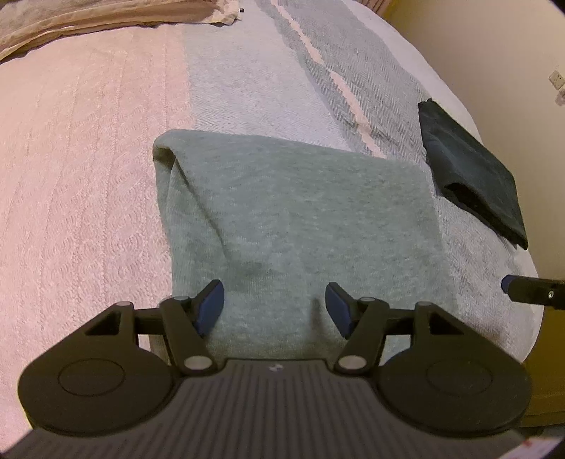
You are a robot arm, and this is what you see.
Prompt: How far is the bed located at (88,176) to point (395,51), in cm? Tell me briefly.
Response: Just about 82.2 centimeters.

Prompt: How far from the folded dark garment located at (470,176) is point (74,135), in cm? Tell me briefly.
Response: Roughly 59.6 centimeters in a straight line.

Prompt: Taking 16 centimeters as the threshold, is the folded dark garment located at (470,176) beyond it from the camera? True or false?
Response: true

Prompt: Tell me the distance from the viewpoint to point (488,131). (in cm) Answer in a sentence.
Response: It's roughly 112.1 centimeters from the lens.

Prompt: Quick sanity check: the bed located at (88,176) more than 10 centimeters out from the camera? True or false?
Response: true

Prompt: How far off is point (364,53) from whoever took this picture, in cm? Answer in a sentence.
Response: Its depth is about 51.8 centimeters.

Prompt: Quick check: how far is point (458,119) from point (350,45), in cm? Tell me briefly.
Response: Best guess: 33.7 centimeters.

